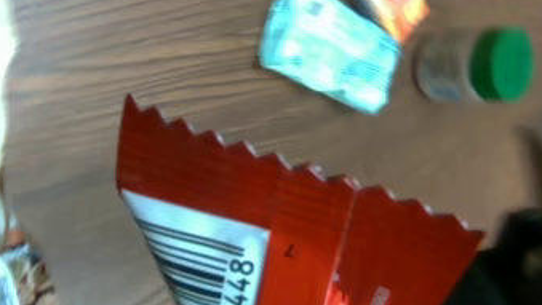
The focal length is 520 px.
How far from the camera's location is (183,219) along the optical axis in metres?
0.062

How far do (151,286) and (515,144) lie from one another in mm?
476

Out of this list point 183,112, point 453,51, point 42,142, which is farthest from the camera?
point 453,51

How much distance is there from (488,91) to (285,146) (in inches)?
7.45

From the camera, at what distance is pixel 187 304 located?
6.5 centimetres

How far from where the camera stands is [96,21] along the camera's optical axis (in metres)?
0.329

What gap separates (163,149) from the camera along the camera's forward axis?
6.3 centimetres

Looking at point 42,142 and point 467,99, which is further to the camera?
point 467,99

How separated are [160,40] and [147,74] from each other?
25mm

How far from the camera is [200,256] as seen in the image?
0.206 feet

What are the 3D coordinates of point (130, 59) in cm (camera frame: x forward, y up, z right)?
(34.6, 6.2, -9.4)

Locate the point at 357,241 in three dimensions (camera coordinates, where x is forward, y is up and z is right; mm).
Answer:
(61, -10, 10)

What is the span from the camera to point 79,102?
12.92 inches

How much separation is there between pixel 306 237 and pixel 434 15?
1.674ft

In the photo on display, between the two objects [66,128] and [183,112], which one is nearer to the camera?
[66,128]

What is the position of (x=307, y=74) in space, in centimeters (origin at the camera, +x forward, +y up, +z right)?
(41.5, 6.2, 2.9)

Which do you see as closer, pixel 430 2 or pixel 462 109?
pixel 430 2

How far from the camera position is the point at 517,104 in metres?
0.629

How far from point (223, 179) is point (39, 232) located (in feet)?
0.983

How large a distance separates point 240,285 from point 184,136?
0.063ft

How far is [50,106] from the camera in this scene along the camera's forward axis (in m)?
0.318

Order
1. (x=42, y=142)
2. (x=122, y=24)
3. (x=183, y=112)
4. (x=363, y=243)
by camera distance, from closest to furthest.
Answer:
(x=363, y=243) < (x=42, y=142) < (x=122, y=24) < (x=183, y=112)

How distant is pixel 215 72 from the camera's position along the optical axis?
38.4 cm
